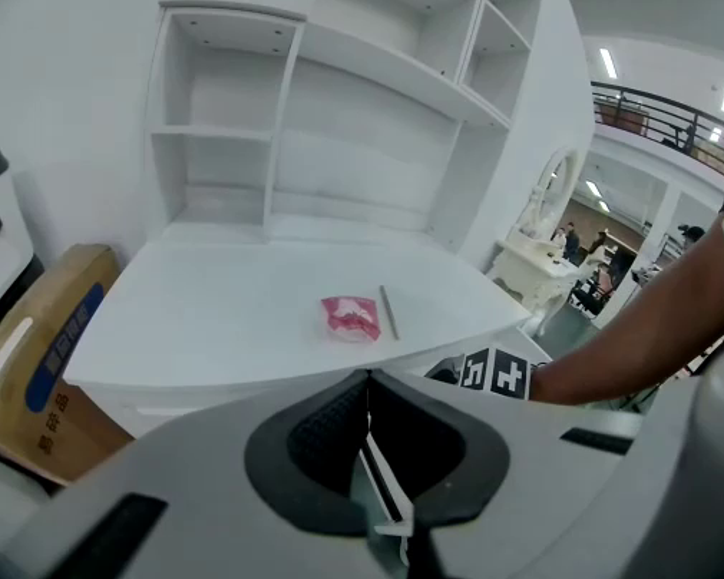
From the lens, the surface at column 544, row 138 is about 35.5in away.
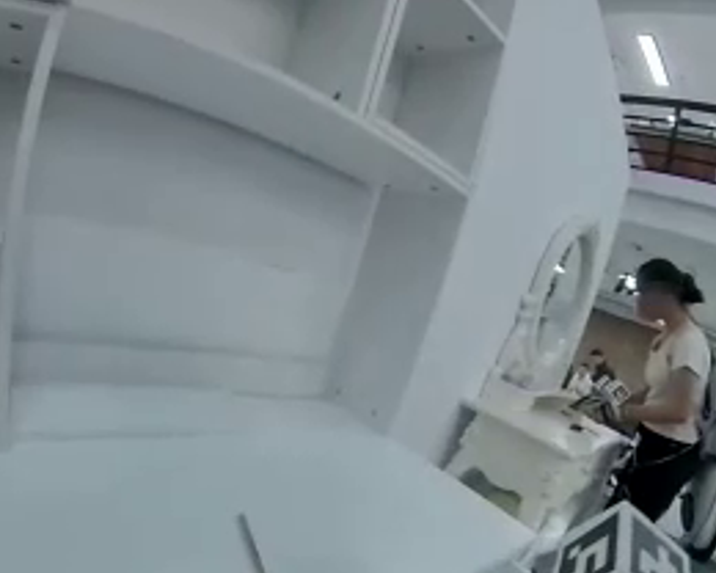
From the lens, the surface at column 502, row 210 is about 53.9in away.
